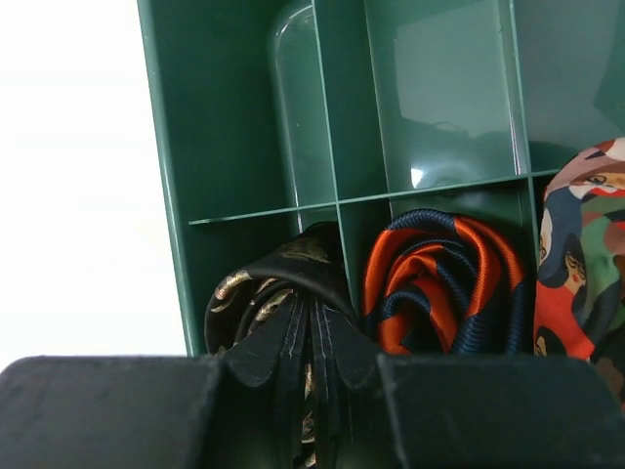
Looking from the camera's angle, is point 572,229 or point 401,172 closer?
point 572,229

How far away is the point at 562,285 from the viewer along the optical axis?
0.089 meters

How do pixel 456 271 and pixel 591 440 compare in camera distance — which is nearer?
pixel 591 440

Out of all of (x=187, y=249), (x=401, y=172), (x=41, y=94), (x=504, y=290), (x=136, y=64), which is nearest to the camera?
(x=504, y=290)

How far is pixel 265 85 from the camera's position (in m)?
0.200

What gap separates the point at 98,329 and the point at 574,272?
0.329 metres

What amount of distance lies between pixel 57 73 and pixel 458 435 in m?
0.371

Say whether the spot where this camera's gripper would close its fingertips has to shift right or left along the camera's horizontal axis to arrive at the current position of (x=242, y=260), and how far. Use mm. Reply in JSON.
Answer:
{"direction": "left", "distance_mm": 27}

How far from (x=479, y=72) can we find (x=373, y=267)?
0.101 meters

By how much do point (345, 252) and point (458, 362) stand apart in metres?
0.099

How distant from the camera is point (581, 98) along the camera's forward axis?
0.490ft

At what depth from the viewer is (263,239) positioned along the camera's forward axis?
0.590ft

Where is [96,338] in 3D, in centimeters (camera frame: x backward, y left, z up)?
(-31.1, 17.5, -8.6)

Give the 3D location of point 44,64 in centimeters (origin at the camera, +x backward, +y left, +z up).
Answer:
(-30.5, 21.4, 13.5)

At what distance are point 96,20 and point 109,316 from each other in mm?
220

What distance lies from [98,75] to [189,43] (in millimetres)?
165

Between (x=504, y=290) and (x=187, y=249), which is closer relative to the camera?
(x=504, y=290)

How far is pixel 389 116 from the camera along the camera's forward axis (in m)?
0.183

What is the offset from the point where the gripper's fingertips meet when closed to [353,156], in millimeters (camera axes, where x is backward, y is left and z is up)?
(-1, -20, 49)

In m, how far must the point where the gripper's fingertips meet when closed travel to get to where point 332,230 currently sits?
0.035

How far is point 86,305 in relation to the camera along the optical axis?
313 mm

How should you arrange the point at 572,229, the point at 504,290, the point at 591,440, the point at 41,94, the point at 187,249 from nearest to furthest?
the point at 591,440 < the point at 572,229 < the point at 504,290 < the point at 187,249 < the point at 41,94

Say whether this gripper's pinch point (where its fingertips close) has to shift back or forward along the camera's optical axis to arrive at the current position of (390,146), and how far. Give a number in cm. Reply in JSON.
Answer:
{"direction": "forward", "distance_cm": 3.3}

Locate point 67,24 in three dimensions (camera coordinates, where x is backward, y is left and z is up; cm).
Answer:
(-28.7, 18.4, 15.8)

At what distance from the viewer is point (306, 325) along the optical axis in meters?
0.112

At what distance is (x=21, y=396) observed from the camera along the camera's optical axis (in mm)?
29

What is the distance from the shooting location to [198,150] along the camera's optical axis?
0.513 ft
